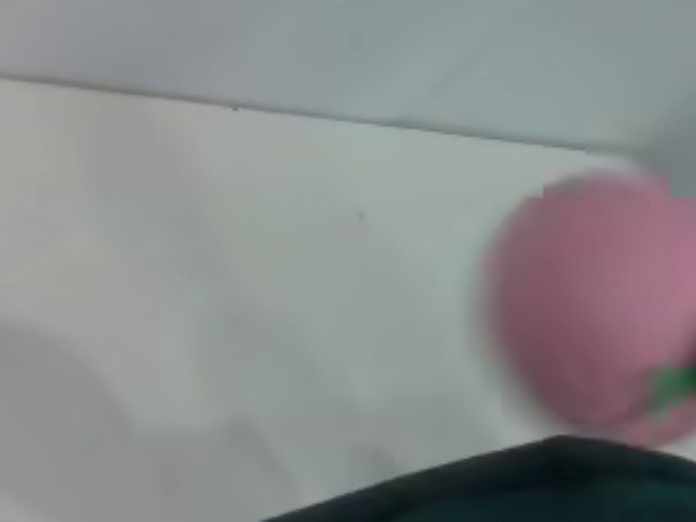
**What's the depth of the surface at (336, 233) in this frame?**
Approx. 61.2cm.

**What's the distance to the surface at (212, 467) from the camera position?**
Approx. 48.1cm.

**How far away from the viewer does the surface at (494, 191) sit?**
Approx. 74.2cm.

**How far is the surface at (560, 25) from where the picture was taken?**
Approx. 66.7cm.

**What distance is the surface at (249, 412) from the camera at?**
Approx. 51.0cm.

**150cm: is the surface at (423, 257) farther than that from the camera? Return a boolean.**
False

